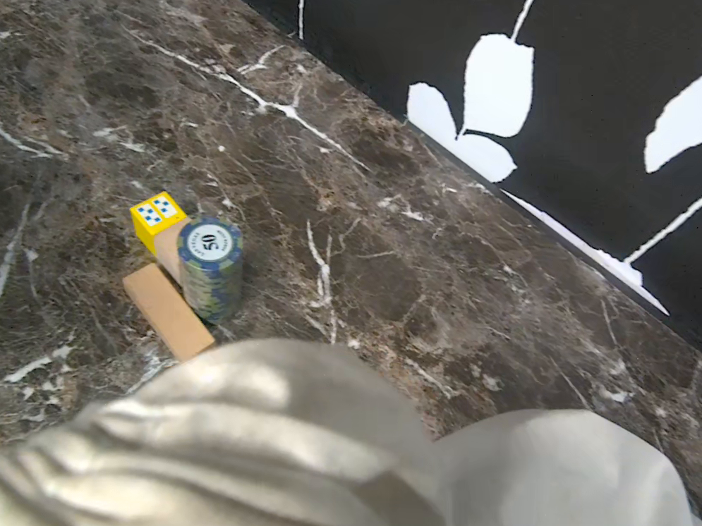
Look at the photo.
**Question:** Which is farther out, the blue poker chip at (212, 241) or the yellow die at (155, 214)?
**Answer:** yellow die

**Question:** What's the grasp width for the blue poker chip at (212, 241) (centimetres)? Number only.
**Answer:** 3.6

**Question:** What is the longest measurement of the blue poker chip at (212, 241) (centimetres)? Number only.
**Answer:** 6.7

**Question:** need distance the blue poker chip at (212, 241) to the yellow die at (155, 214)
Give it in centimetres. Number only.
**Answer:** 7.5

